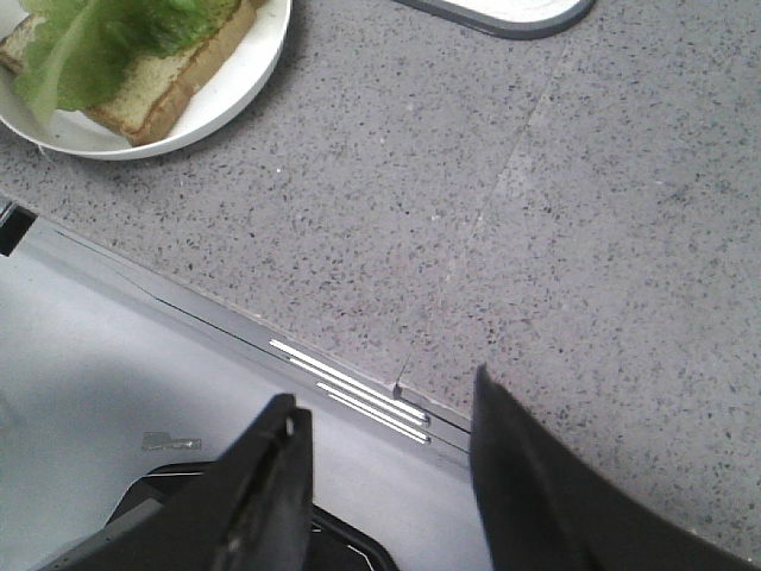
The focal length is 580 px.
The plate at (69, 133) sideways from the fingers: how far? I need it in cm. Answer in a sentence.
That's 17.7 cm to the left.
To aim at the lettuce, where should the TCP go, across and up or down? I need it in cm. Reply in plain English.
Needs 15.4 cm to the left and 7.2 cm up to point at the lettuce.
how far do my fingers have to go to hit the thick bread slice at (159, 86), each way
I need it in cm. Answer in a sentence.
Go 12.0 cm to the left, 5.3 cm up and 22.9 cm forward.
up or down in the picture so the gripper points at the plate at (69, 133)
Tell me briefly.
Up, toward the plate at (69, 133).
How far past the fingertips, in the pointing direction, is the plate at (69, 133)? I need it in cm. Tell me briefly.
The plate at (69, 133): 23.7 cm.
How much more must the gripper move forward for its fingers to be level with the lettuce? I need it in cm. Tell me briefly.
About 22.3 cm along the axis.
